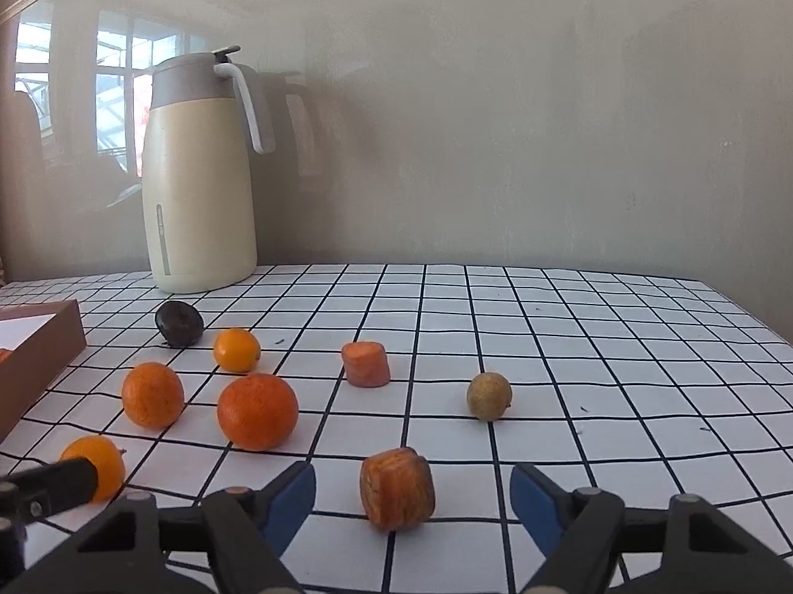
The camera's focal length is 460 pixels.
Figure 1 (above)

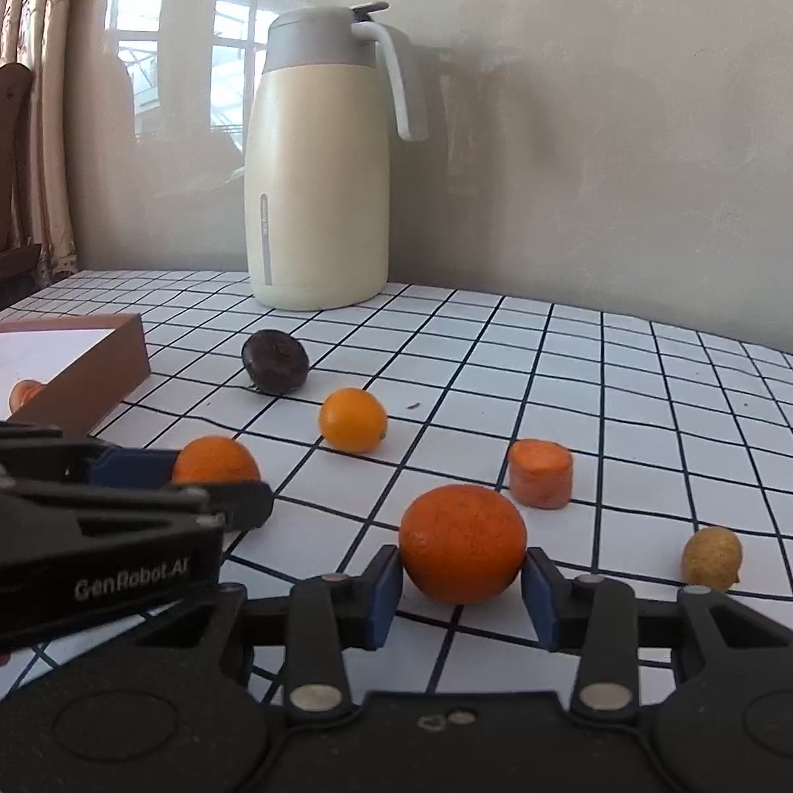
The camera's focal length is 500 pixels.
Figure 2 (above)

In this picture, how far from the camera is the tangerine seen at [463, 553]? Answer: 0.133 metres.
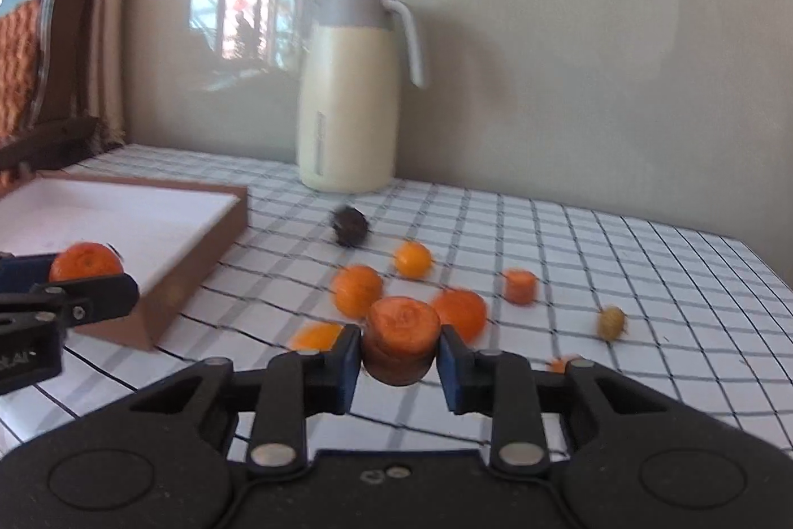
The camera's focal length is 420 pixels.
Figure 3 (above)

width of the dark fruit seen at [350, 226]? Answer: 0.035 metres.
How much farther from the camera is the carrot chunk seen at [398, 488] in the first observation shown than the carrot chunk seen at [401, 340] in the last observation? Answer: 0.044 metres.
